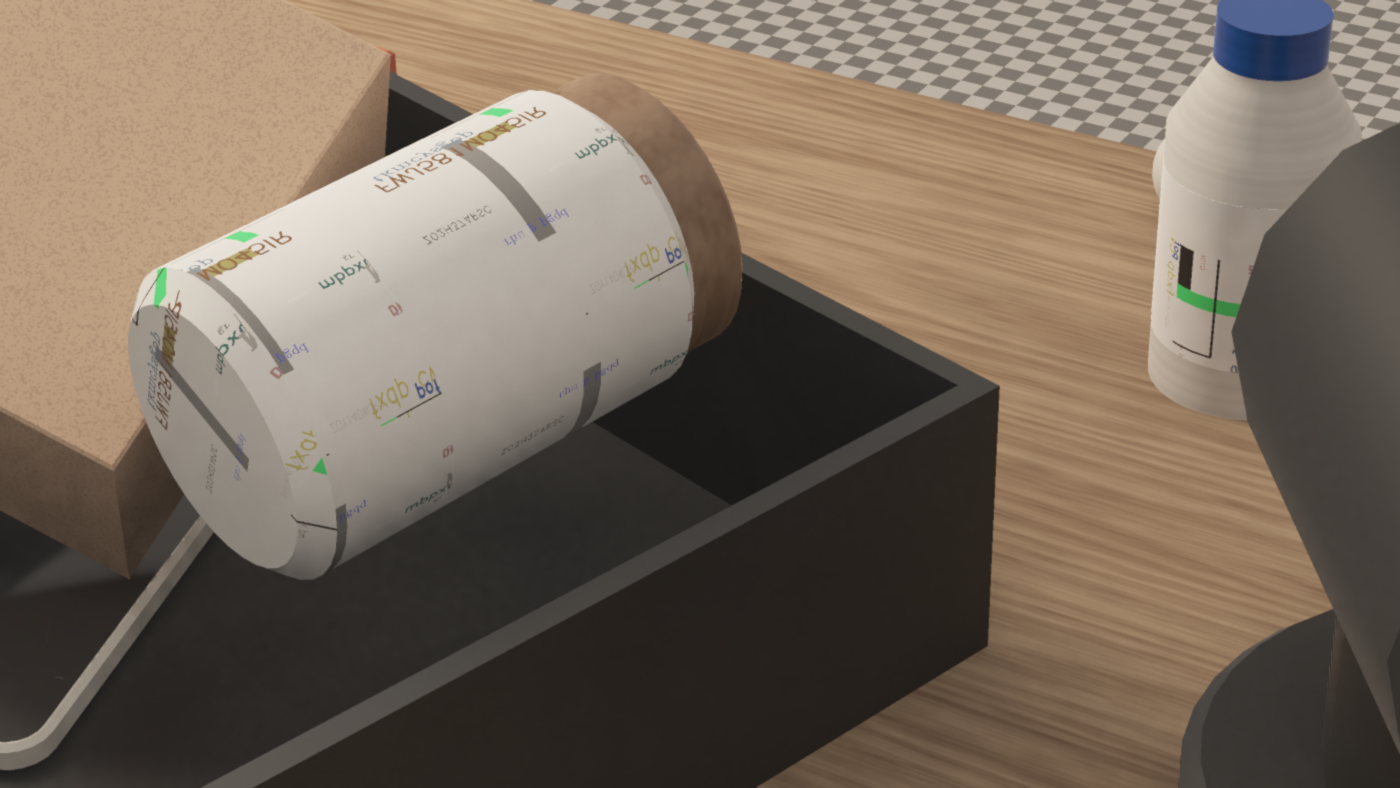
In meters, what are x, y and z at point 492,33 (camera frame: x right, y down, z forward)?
(-0.073, -0.126, 1.011)

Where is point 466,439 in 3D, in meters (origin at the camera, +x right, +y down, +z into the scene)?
(-0.051, 0.010, 0.628)

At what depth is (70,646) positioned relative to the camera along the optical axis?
0.694 m

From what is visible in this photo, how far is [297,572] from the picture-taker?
0.633 m

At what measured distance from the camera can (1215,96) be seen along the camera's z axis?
75.7 centimetres

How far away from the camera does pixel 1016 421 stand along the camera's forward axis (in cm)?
79.3

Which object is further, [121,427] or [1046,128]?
[1046,128]

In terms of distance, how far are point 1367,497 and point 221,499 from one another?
25.4 centimetres

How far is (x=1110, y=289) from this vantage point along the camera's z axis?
0.853 meters

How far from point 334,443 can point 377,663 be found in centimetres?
11.0

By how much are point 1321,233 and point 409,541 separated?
266mm

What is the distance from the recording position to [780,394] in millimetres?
721

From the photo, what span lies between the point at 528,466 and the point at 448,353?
15.6 centimetres

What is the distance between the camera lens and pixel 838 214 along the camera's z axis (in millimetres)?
895

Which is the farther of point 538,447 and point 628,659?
point 538,447

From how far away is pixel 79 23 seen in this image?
2.294ft

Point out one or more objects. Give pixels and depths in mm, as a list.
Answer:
- jar [432,319]: 618 mm

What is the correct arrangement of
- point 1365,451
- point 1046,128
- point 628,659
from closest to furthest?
point 1365,451, point 628,659, point 1046,128
